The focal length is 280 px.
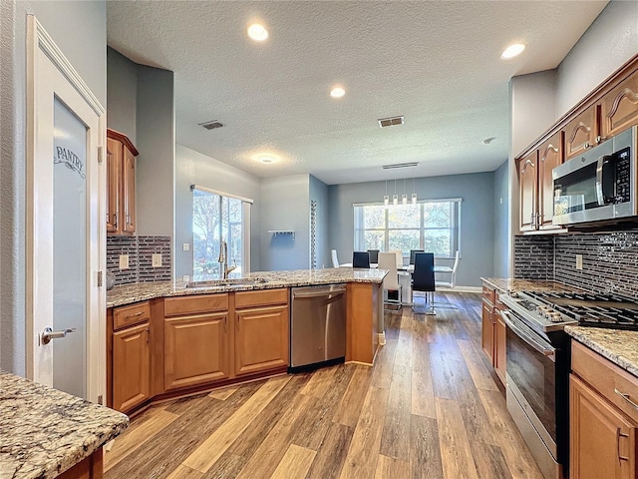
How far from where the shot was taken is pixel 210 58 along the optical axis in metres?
2.45

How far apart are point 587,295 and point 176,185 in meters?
4.85

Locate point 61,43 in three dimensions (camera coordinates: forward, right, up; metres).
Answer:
(1.29, -1.19, 0.91)

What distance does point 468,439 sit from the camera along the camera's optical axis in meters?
1.75

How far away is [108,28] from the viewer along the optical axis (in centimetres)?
210

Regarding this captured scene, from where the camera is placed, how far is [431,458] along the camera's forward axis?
160cm

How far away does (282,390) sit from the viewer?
235 centimetres

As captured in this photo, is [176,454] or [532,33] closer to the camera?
[176,454]

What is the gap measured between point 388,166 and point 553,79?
3387mm

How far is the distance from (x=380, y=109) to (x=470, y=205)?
4.47 metres

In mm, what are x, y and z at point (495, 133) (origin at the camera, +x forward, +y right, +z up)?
(4102, 2606, 1563)

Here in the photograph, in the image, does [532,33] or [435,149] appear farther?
[435,149]

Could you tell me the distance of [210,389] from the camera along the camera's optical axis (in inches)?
91.8

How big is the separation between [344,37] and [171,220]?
7.10 ft

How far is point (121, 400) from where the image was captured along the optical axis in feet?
5.96

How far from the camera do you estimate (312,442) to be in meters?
1.72

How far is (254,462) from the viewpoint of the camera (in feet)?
5.13

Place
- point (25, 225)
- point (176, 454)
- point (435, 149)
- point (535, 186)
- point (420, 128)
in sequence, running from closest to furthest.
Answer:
point (25, 225)
point (176, 454)
point (535, 186)
point (420, 128)
point (435, 149)

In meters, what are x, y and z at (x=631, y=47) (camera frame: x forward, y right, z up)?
(1.69, 1.90, 1.17)

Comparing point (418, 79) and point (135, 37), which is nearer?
point (135, 37)

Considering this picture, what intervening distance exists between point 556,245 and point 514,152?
98 centimetres

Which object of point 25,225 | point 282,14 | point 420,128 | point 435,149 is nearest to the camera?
point 25,225

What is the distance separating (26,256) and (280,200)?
576 cm
